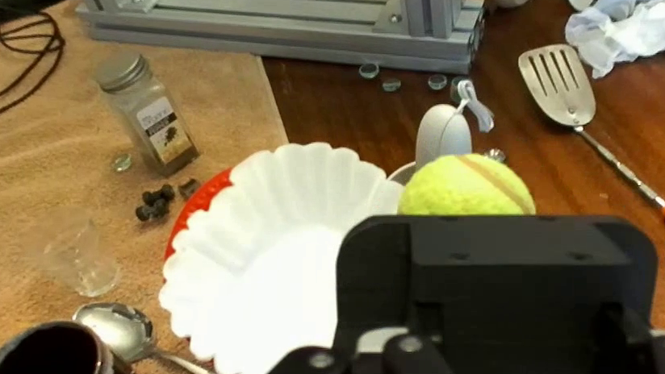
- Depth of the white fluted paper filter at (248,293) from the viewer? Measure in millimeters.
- 358 mm.
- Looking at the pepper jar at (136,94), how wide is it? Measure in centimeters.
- 5 cm.
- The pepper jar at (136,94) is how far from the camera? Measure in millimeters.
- 483 mm.
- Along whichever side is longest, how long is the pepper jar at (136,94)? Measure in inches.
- 4 in.
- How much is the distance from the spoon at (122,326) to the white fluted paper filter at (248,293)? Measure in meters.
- 0.13 m.
